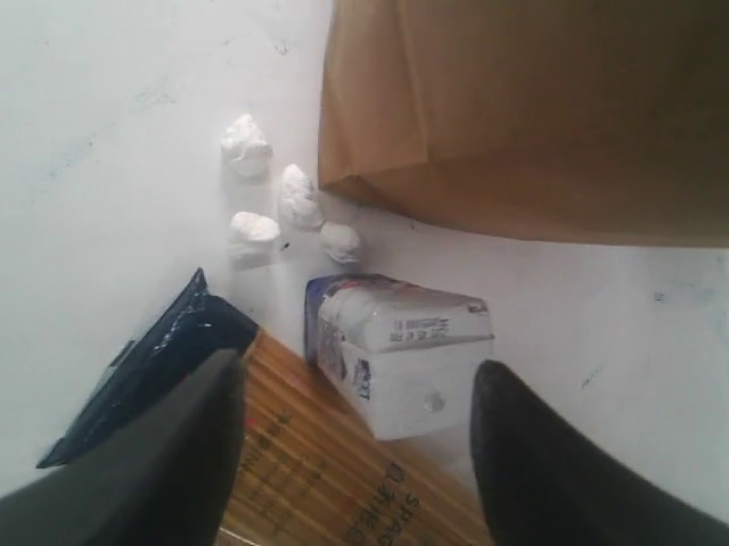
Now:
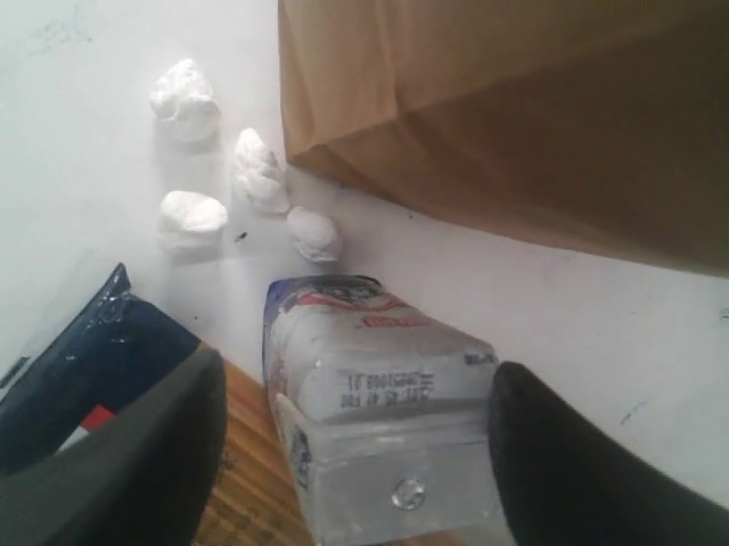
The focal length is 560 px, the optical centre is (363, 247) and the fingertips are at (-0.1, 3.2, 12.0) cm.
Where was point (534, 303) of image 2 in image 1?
[510, 290]
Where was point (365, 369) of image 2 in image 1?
[404, 316]
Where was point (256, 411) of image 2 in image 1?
[302, 379]
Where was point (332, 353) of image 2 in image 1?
[382, 307]
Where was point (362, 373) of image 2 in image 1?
[403, 319]
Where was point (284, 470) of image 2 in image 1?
[326, 422]
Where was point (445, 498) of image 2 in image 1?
[457, 404]
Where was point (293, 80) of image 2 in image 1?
[332, 129]
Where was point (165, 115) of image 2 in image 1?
[234, 156]
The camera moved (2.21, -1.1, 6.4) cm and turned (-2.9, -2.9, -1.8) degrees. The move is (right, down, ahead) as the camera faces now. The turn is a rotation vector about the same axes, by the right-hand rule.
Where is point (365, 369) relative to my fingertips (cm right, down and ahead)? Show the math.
In image 1: (404, 316)
Lens distortion: small
Without the rotation = (404, 316) rotated by (2.9, 2.9, 1.8) degrees = (431, 289)
Disparity in y = 289 − 369 = -80 px
Pixels from centre = 289 − 247 = 42 px
Depth = (focal length × move down − pixels from centre × move ahead) / disparity = (560 × (-1.1) − 42 × 6.4) / (-80) = (-616 − 268.8) / (-80) = -884.8 / (-80) = 11.1 cm
Right of the camera = (x − centre x) × depth / focal length = (365 − 363) × 11.1 / 560 = 0.0 cm
Down from the camera = (y − centre y) × depth / focal length = (369 − 247) × 11.1 / 560 = 2.4 cm
Offset = (right, down, depth) − fingertips = (0.0, 2.4, 11.1) − (-0.1, 3.2, 12.0) = (0.1, -0.8, -0.9) cm
Between the fingers? maybe
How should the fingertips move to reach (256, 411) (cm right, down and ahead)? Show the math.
In image 1: (302, 379)
Lens distortion: small
Without the rotation = (302, 379) rotated by (2.9, 2.9, 1.8) degrees = (327, 347)
Disparity in x = 327 − 256 = 71 px
Pixels from centre = 327 − 363 = -36 px
Depth = (focal length × move right − pixels from centre × move ahead) / disparity = (560 × 2.21 − (-36) × 6.4) / 71 = (1237.6 − (-230.4)) / 71 = 1468 / 71 = 20.7 cm
Right of the camera = (x − centre x) × depth / focal length = (256 − 363) × 20.7 / 560 = -4.0 cm
Down from the camera = (y − centre y) × depth / focal length = (411 − 247) × 20.7 / 560 = 6.1 cm
Offset = (right, down, depth) − fingertips = (-4.0, 6.1, 20.7) − (-0.1, 3.2, 12.0) = (-3.9, 2.9, 8.7) cm
Between the fingers? no
